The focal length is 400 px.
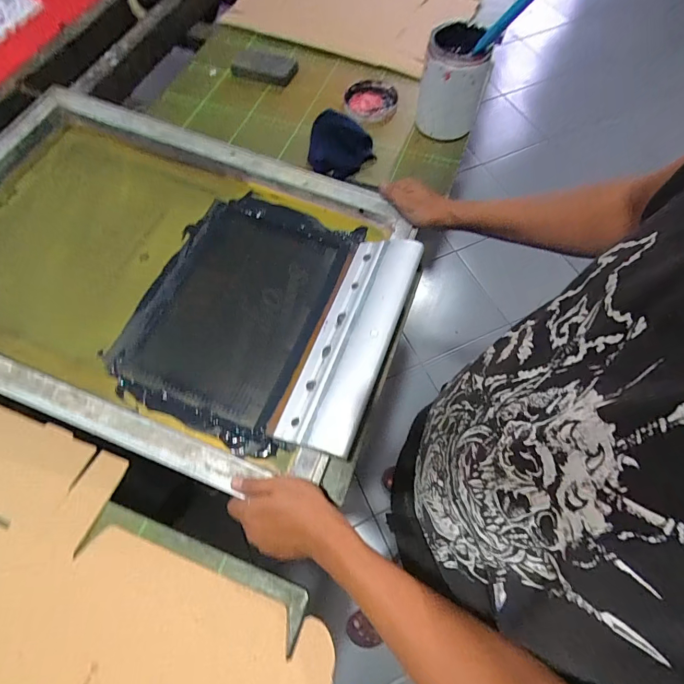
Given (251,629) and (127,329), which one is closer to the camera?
(251,629)

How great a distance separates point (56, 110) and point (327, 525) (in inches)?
29.54

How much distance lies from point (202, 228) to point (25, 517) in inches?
16.89

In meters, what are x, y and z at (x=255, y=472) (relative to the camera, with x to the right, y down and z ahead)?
(-0.098, 0.147, 0.448)

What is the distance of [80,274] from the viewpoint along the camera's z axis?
1.957 feet

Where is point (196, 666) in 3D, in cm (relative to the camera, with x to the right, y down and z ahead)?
(-14.3, 31.8, 39.1)

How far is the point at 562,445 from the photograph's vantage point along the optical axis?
0.227 meters

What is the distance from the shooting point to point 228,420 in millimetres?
493

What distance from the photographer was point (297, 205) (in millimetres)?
630

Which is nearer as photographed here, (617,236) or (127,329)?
(617,236)

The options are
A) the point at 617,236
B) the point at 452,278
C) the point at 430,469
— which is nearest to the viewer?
the point at 430,469

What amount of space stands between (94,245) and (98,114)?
227 mm

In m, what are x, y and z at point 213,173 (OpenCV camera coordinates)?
(-0.208, -0.274, 0.645)

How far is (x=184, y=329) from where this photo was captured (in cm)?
53.9

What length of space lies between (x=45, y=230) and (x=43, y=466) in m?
0.344

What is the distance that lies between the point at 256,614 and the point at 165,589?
0.099 meters

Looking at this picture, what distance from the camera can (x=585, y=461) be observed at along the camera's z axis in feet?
0.705

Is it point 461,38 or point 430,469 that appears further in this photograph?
point 461,38

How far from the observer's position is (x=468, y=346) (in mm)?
1508

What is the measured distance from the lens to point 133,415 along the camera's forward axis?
0.466m

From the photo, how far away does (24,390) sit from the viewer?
46.8cm

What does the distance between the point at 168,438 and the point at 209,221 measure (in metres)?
0.334

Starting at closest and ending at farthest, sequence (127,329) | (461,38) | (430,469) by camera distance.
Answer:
(430,469)
(127,329)
(461,38)
